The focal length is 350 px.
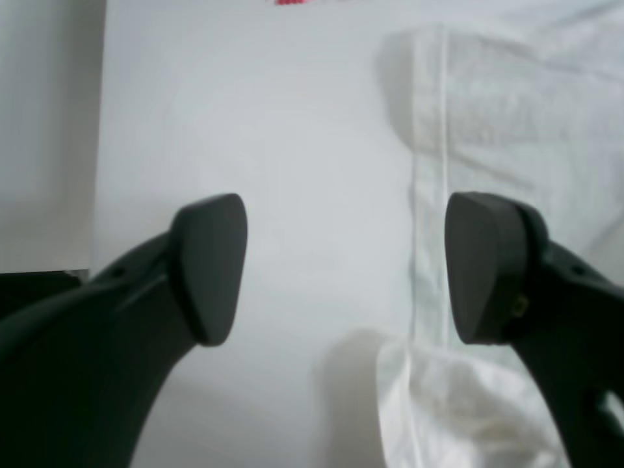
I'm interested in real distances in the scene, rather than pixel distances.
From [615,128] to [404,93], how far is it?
0.132m

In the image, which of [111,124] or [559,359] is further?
[111,124]

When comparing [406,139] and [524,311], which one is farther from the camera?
[406,139]

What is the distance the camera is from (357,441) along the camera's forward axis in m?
0.236

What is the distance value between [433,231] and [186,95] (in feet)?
0.702

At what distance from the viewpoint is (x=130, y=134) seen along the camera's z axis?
29.8 centimetres

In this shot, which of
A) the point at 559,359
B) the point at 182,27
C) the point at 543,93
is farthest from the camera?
the point at 182,27

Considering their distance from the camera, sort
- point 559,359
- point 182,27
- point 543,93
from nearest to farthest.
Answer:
1. point 559,359
2. point 543,93
3. point 182,27

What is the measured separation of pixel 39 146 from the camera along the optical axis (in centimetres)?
42.1

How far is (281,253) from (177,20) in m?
0.203

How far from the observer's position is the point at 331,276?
0.822 feet

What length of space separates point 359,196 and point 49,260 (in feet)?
1.309

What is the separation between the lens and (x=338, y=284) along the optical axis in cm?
24.9

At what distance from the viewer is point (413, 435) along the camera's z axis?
22.2cm

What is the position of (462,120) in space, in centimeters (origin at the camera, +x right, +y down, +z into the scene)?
(9.9, -7.5, 22.3)

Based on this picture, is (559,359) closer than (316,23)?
Yes

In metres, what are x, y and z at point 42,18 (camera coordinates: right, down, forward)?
(-0.279, -0.225, 0.403)

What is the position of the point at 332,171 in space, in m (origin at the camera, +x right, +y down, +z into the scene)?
(0.015, -0.045, 0.252)

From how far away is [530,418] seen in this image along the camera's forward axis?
0.653ft

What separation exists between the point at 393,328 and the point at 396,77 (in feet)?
0.565

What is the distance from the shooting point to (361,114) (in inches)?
9.68

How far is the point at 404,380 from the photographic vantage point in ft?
0.742

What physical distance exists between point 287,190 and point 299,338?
0.108 meters
